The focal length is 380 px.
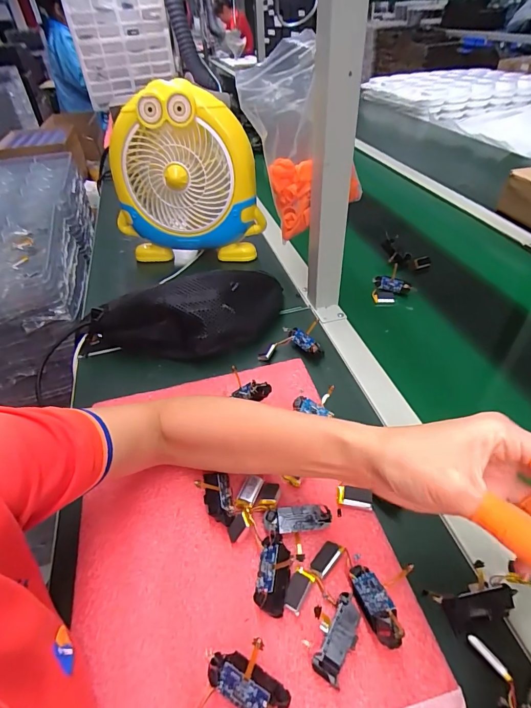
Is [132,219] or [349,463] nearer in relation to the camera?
[349,463]

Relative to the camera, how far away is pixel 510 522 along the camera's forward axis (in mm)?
189

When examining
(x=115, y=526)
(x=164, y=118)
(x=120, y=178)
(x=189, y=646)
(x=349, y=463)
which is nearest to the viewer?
(x=349, y=463)

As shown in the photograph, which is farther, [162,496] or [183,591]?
[162,496]

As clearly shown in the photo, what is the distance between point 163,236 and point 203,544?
543 millimetres

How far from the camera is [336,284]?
62.2 centimetres

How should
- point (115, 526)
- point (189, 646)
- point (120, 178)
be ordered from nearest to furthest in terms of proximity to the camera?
point (189, 646) < point (115, 526) < point (120, 178)

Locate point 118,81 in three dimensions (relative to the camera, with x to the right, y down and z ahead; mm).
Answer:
(-717, -1333, 1877)

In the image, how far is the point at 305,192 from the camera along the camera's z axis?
1.620 feet

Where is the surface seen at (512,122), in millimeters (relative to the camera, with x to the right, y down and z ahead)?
(972, -913, 1510)

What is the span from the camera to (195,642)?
0.284 metres

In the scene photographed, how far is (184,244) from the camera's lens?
708 millimetres

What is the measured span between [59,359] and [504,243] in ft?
2.805

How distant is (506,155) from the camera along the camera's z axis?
45.56 inches

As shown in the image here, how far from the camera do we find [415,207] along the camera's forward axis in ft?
3.002

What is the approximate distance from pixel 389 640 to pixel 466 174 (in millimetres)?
1383

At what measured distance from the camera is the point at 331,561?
0.304 meters

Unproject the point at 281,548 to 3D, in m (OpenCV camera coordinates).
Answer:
(0.012, 0.155, 0.307)

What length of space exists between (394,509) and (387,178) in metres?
0.938

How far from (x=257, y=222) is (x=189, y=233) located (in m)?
0.125

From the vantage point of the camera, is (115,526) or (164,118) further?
(164,118)

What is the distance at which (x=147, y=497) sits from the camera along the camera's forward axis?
368 millimetres

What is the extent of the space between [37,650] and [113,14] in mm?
2403
